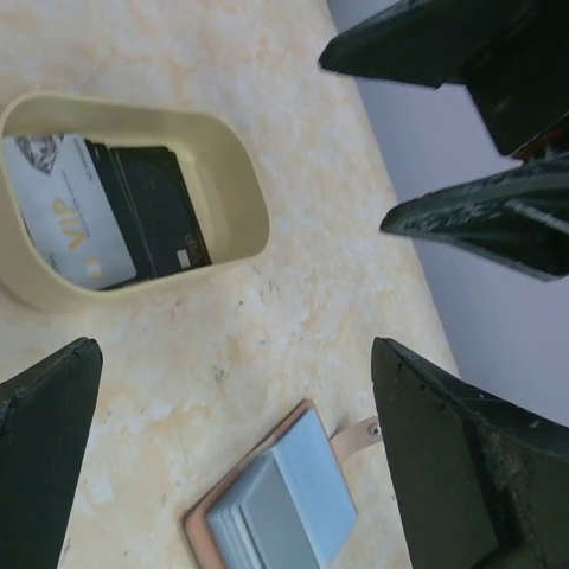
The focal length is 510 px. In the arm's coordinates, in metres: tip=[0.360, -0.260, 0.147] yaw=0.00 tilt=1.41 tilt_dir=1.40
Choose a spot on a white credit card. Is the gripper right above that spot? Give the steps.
White credit card: pixel (63, 202)
Where the gripper would land: (22, 419)
Offset right in the image ≈ -0.008 m, ignoring height (the point only appears right of the landing spot because of the viewpoint)
Offset up in the image ≈ 0.107 m
Image right, in the arm's axes = (cos(yaw), sin(yaw)) = (cos(0.00), sin(0.00)) = (1.000, 0.000)
Image up, in the arm's axes = (-sin(yaw), cos(yaw)) = (0.000, 1.000)
Move = offset right × image right + offset up × image up = -0.008 × (1.000, 0.000) + 0.107 × (0.000, 1.000) = (-0.008, 0.107) m
Target = tip + move = (0.360, -0.260) + (-0.008, 0.107) = (0.352, -0.153) m
Distance to move = √((-0.008)² + 0.107²) = 0.107 m
Lined up (within 0.02 m)? 0.107 ≥ 0.02, so no
